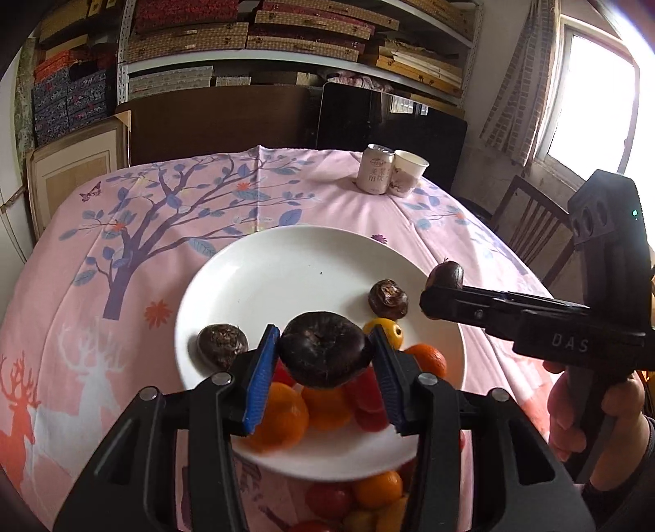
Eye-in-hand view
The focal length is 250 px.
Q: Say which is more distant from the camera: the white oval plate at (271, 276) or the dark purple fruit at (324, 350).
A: the white oval plate
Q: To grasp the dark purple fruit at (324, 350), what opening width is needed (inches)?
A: 1.5 inches
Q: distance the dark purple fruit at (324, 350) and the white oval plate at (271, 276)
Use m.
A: 0.165 metres
